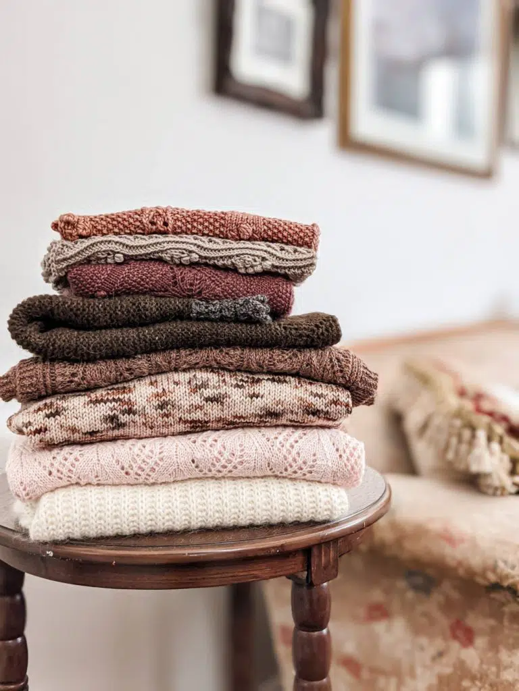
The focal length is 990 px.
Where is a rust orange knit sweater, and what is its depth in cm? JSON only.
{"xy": [189, 225], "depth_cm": 98.5}
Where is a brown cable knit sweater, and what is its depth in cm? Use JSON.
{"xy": [146, 328], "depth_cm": 96.0}
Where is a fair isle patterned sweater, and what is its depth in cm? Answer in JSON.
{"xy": [182, 405], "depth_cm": 95.3}
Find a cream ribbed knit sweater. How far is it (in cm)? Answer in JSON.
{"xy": [178, 509], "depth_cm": 95.6}
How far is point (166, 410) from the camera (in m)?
0.951
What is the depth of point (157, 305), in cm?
96.7
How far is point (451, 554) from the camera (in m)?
1.178
